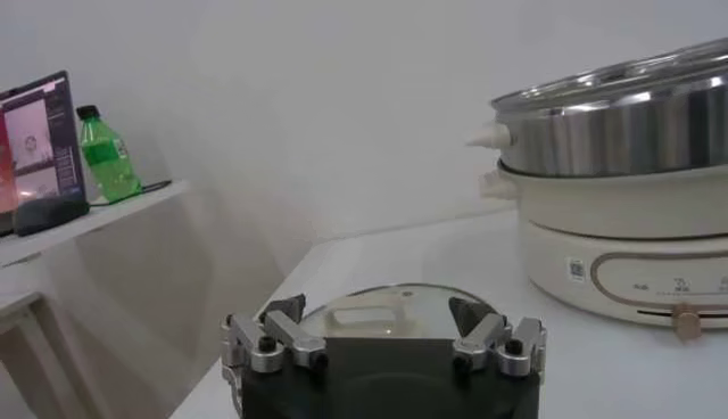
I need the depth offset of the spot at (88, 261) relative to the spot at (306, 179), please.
about 25.9 cm
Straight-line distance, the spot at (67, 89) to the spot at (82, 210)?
about 29.4 cm
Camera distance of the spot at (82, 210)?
about 57.8 cm
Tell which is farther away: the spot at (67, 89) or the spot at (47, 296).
the spot at (47, 296)
